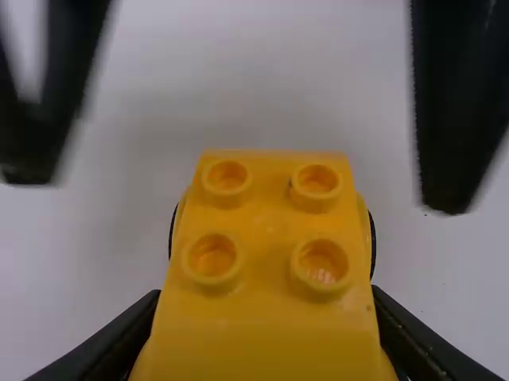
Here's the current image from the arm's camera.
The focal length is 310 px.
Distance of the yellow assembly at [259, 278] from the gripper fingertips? I'd put it at 3.5 centimeters.
